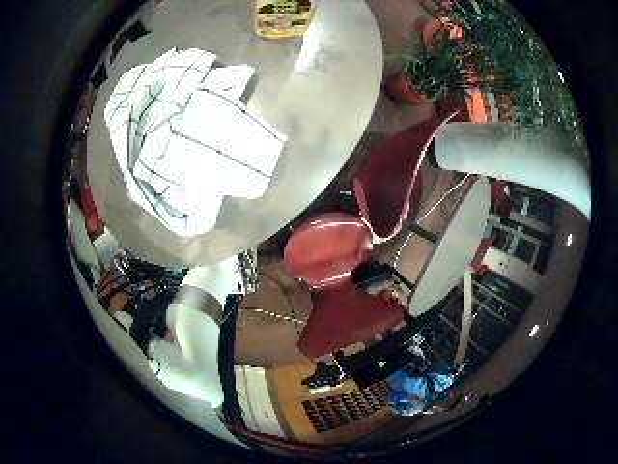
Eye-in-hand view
1. Does the round grey table at (x=329, y=107) lie farther from the camera than the surface at (x=435, y=178)? True or false?
false
2. I'd like the distance from the camera to the surface at (x=449, y=275).
From where the picture was taken, the surface at (x=449, y=275) is about 577 millimetres away.
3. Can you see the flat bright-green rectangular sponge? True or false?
false
4. Depth check: is the surface at (x=416, y=267) in front of the surface at (x=418, y=190) from the camera's point of view? True or false?
false
